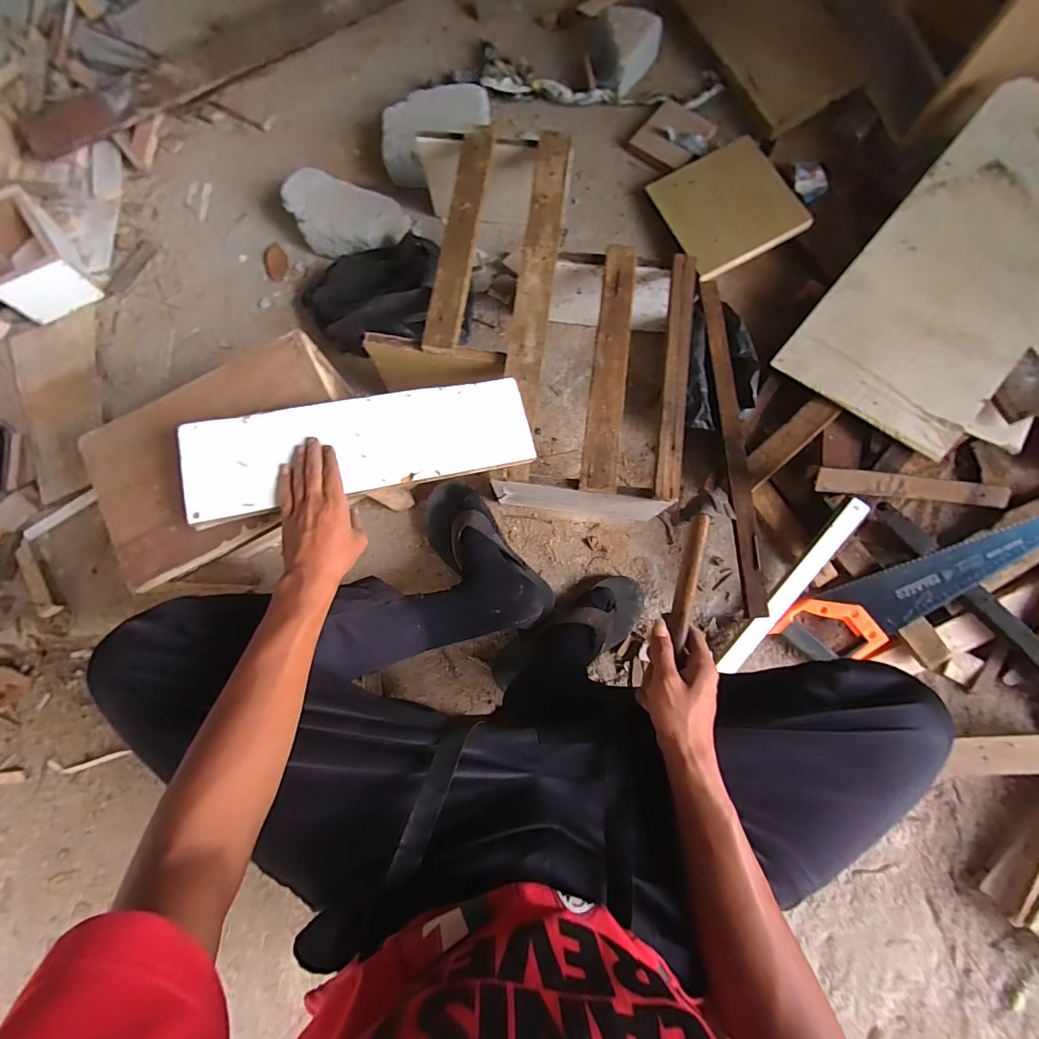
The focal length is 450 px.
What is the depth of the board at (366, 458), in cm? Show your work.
Endpoints: (180, 480), (525, 413)
True size ≈ 42.6 cm
Size in pixels = √((525 - 180)² + (480 - 413)²) = 351 px
Depth = focal length · true size / size in pixels = 450 · 42.6 / 351 = 54.6 cm
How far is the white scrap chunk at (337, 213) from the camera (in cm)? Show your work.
Endpoints: (280, 188), (403, 236)
True size ≈ 23.9 cm
Size in pixels = √((403 - 280)² + (236 - 188)²) = 132 px
Depth = focal length · true size / size in pixels = 450 · 23.9 / 132 = 81.5 cm
